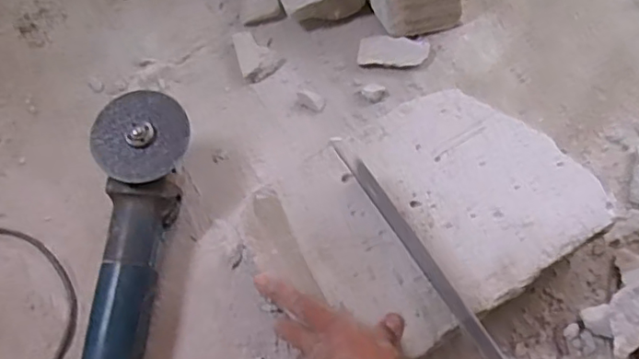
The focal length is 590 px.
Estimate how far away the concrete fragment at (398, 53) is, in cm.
70.9
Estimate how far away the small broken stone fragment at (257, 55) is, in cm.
71.6
